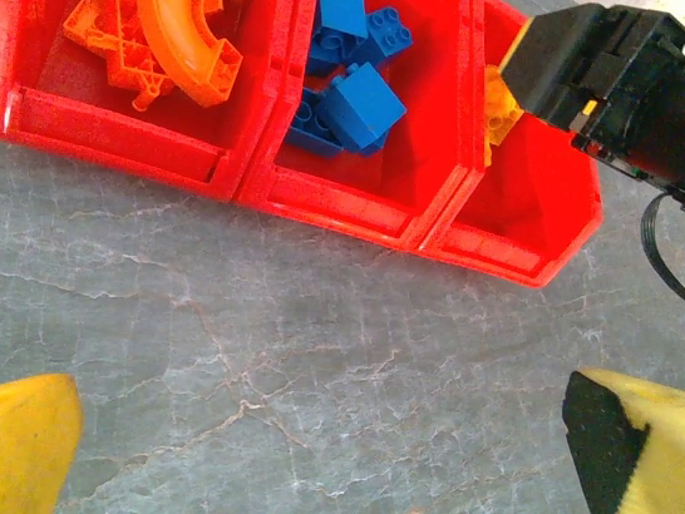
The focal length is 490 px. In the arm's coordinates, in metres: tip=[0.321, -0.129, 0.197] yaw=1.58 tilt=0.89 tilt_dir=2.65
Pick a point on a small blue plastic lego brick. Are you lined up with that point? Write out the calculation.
Small blue plastic lego brick: pixel (359, 107)
Spot straight below the gripper: (136, 378)
Error right in the picture ≈ 0.099 m
Error up in the picture ≈ 0.148 m
Picture right, in the arm's axes = (cos(yaw), sin(yaw)) = (cos(1.58), sin(1.58)) = (-0.009, 1.000)
Picture up, in the arm's axes = (-sin(yaw), cos(yaw)) = (-1.000, -0.009)
Move = error right × picture right + error up × picture up = 0.099 × (-0.009, 1.000) + 0.148 × (-1.000, -0.009) = (-0.149, 0.098) m
Goal = tip + move = (0.321, -0.129) + (-0.149, 0.098) = (0.172, -0.031) m
Distance to move = √((-0.149)² + 0.098²) = 0.178 m
Lined up (within 0.02 m)? 0.178 ≥ 0.02, so no
